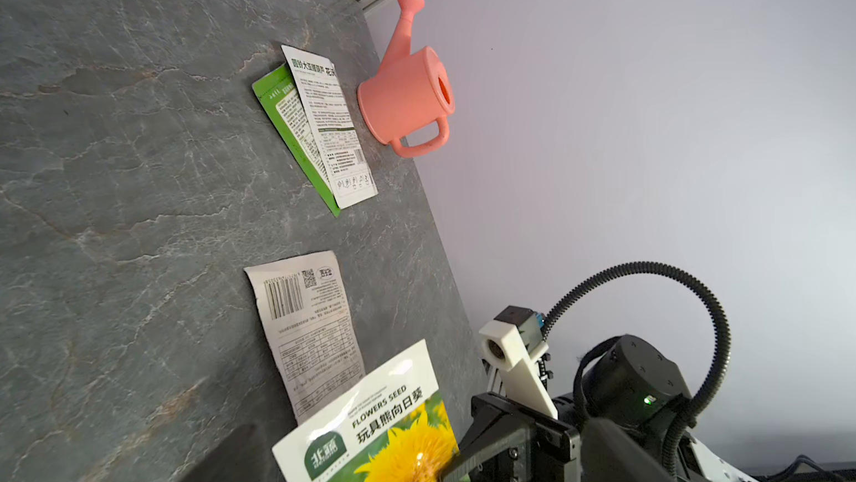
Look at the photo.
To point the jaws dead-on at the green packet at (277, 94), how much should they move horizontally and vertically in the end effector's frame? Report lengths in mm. 141 mm left / 34 mm up
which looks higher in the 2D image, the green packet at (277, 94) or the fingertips the green packet at (277, 94)
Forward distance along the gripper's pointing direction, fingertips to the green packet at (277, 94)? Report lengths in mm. 333 mm
